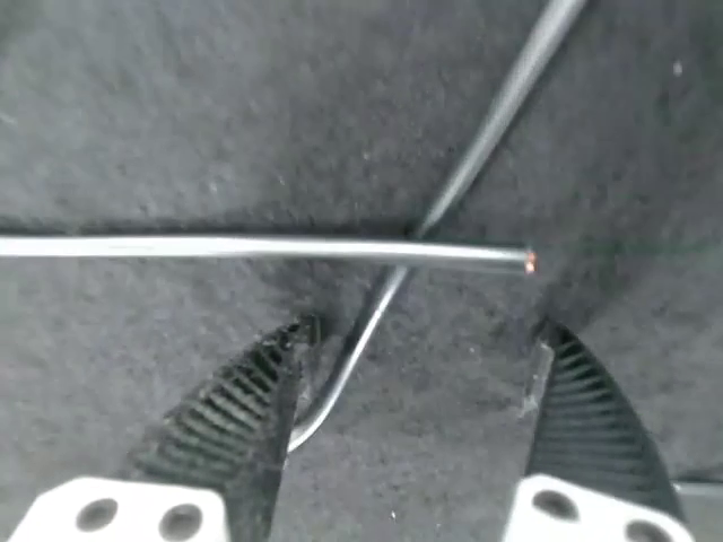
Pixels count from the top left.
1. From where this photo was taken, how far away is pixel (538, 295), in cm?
Roughly 11.8 centimetres
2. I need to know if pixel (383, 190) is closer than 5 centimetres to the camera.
Nope
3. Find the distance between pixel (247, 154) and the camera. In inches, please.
Roughly 3.8 inches
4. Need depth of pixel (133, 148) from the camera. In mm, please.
Roughly 97 millimetres
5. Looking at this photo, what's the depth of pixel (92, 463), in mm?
Roughly 150 millimetres
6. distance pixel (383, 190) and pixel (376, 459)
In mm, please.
Roughly 87 millimetres
